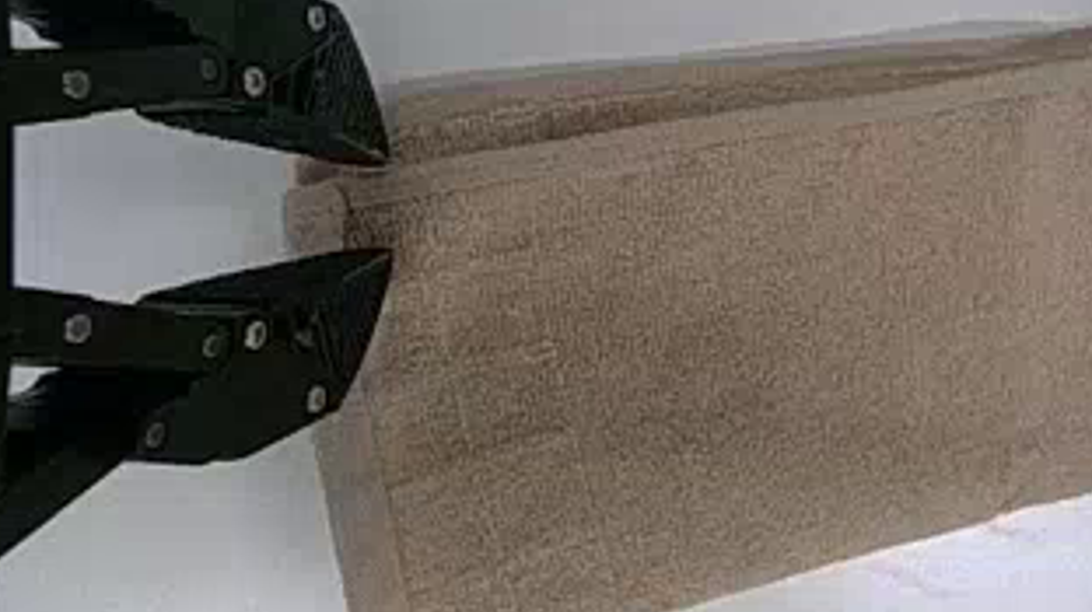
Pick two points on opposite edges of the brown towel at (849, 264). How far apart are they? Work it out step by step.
Physical size ≈ 16.8 cm
Opposite edges: (828, 59), (878, 546)
Size in pixels = √((878 - 828)² + (546 - 59)²) = 490 px
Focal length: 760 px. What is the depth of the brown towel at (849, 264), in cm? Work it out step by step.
Depth = focal length · physical size / size in pixels = 760 · 16.8 / 490 = 26.1 cm
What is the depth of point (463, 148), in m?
0.213
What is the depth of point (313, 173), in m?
0.205
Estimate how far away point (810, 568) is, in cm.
25.6
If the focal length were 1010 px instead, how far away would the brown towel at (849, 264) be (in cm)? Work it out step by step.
Depth = focal length · physical size / size in pixels = 1010 · 16.8 / 490 = 34.6 cm
